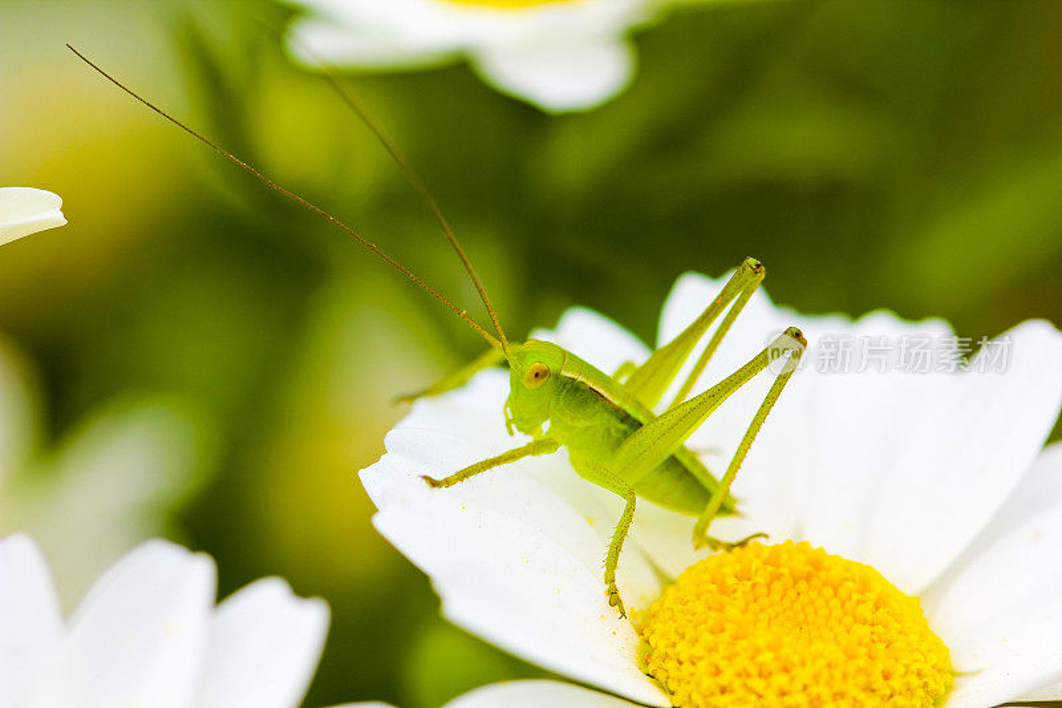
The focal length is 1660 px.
Prompt: Does the gap between the lens and the green grasshopper located at (588, 391) exceed 0.09 metres?
Response: No.

Prompt: Let me check the distance from the green grasshopper located at (588, 391) to point (268, 85).
Response: 0.024 metres.

Prompt: Between point (161, 452) and point (844, 368), what's the distance?
Response: 0.031 metres.

Prompt: So how far away from us is point (844, 368) in this picture?
Response: 0.069 metres.

Prompt: What distance is point (106, 263) from the camera at?
Response: 0.086 metres.

